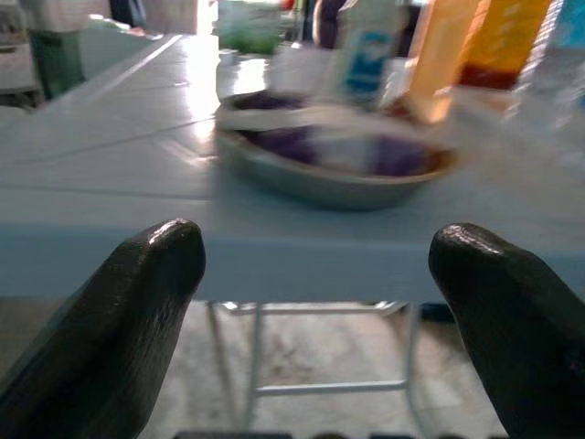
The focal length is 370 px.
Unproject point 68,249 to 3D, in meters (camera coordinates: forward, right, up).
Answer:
(0.174, -0.107, -0.014)

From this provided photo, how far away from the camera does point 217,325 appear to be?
105.0 centimetres

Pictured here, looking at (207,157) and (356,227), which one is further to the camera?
(207,157)

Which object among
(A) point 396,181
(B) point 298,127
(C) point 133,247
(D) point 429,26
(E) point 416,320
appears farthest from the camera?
(E) point 416,320

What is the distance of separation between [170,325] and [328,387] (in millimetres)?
780

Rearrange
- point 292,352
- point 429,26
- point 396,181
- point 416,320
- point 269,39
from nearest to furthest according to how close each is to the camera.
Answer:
point 396,181 → point 269,39 → point 429,26 → point 416,320 → point 292,352

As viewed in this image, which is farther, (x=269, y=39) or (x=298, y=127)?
(x=269, y=39)

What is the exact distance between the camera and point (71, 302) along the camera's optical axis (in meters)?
0.06

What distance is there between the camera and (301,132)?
24.0 cm

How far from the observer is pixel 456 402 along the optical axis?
0.95 m

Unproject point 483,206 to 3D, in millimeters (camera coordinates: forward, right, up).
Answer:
(253, 128, 9)

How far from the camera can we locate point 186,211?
7.80 inches

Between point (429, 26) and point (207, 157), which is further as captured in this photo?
point (429, 26)

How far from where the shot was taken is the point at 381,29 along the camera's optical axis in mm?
351

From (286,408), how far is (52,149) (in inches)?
32.22

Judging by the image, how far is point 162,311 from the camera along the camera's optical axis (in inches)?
2.92

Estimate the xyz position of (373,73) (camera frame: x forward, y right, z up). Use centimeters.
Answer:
(37.1, 7.8, 14.6)

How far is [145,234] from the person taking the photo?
0.08m

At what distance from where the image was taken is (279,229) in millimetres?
197

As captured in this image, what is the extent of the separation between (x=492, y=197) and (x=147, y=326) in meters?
0.27

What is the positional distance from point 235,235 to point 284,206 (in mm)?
41

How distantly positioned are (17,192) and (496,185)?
1.028 feet

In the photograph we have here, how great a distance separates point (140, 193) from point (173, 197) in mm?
18
